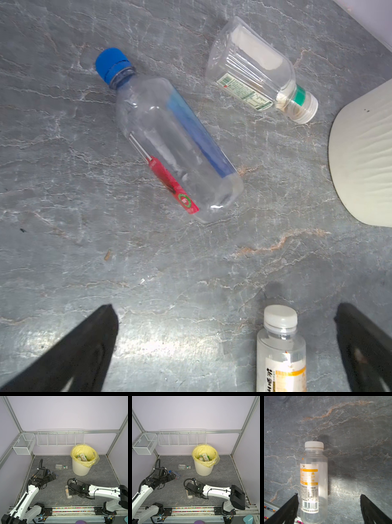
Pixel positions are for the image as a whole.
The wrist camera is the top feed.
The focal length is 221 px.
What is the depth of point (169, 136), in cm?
20.4
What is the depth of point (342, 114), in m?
0.378
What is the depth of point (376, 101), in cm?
31.9
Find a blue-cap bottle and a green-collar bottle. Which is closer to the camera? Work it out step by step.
Blue-cap bottle: at (172, 149), depth ≈ 20.5 cm
Green-collar bottle: at (254, 77), depth ≈ 25.9 cm
Compare the depths: 20.5 < 25.9
Closer: blue-cap bottle
